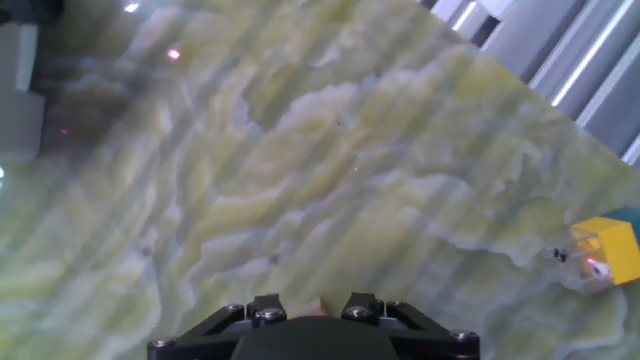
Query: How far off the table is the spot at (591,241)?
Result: 2.7 cm.
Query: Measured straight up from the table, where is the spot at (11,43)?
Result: 4.4 cm.
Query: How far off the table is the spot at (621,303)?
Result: 0.0 cm.
